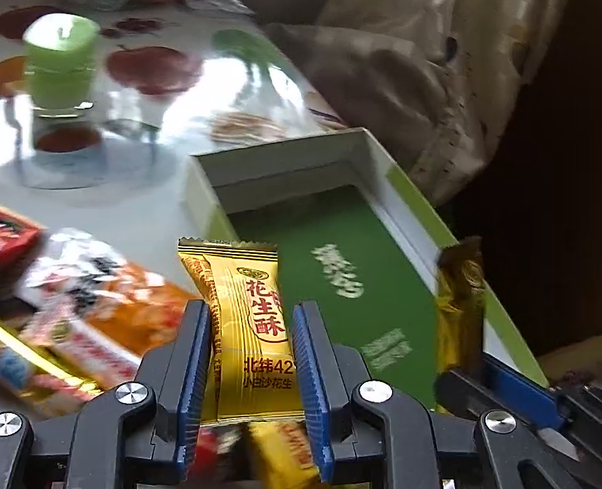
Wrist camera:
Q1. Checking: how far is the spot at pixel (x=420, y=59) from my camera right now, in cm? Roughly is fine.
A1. 59 centimetres

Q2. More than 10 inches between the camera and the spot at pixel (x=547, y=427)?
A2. no

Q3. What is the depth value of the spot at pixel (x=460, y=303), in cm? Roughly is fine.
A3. 18 centimetres

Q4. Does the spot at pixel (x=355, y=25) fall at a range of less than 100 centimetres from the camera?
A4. yes

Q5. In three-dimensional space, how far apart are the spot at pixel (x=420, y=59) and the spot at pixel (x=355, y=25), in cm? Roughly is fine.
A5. 13 centimetres

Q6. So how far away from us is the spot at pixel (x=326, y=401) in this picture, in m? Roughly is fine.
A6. 0.08 metres

